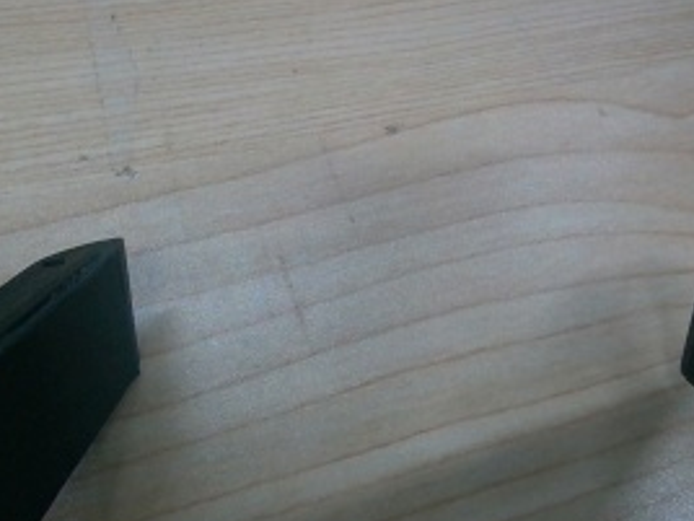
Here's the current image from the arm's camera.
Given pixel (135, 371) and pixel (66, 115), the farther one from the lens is pixel (66, 115).
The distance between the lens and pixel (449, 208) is 114 millimeters.
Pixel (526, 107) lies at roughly 125 millimeters from the camera.
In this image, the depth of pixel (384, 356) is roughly 101 millimeters.
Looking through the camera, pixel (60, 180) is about 113 millimeters away.
